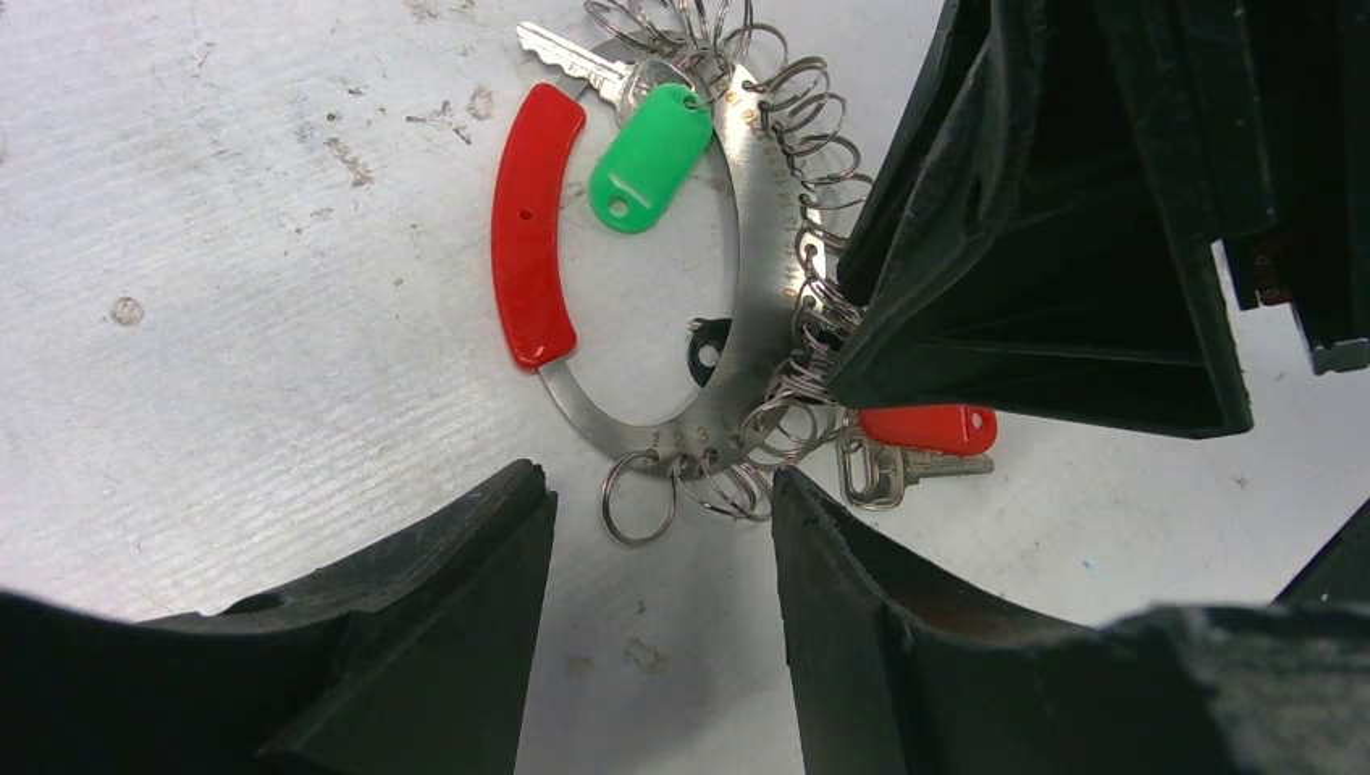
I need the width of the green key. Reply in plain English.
From the image, the width of the green key is estimated at 2.2 cm.
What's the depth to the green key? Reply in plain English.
The green key appears at a camera distance of 19.7 cm.
